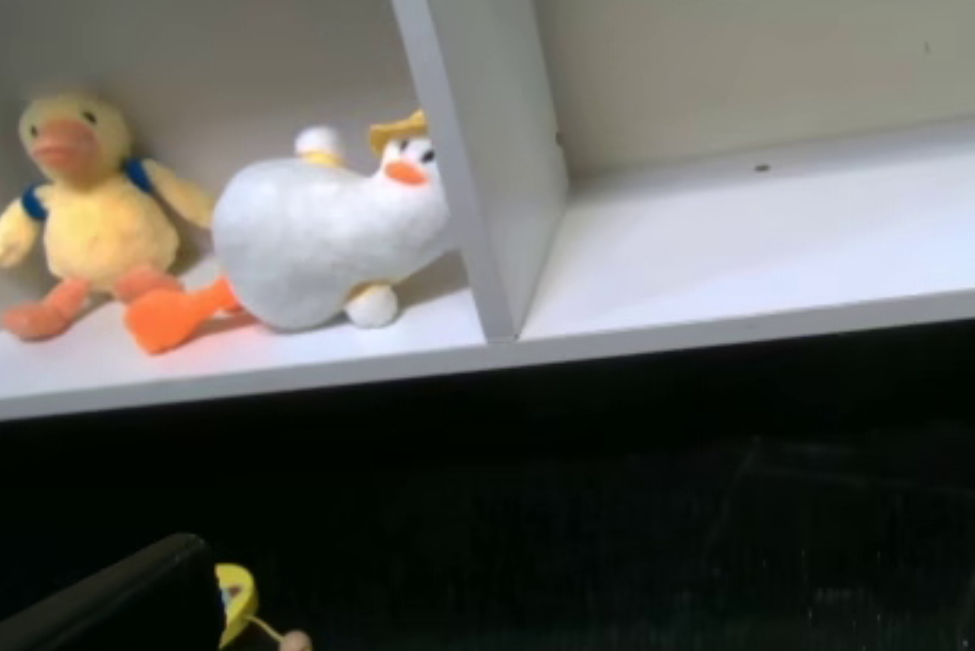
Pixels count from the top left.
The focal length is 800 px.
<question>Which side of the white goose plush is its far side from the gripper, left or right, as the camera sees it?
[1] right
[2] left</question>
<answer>2</answer>
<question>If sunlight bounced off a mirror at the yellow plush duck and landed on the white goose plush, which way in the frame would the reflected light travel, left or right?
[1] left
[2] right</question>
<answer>2</answer>
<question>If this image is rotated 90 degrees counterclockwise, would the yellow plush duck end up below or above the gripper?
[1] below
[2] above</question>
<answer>1</answer>
